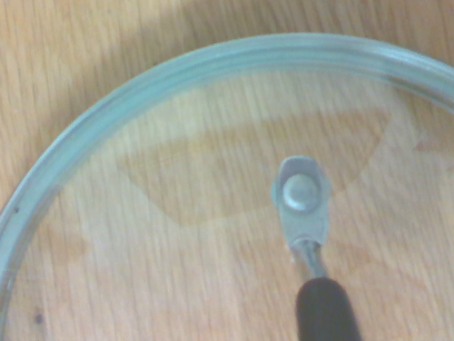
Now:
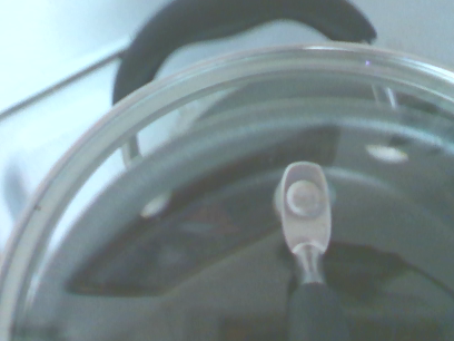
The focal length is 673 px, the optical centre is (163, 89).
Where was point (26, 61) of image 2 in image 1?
out of view
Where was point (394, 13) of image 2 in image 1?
out of view
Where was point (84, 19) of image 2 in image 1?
out of view
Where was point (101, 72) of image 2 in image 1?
out of view
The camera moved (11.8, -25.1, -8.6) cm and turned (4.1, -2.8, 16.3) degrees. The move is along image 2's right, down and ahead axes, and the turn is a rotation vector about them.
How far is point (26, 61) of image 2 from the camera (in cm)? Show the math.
In image 1: out of view, so can't triangulate
Depth by eye ≈ 30.7 cm
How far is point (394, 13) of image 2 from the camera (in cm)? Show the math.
In image 1: out of view, so can't triangulate
Depth by eye ≈ 31.4 cm
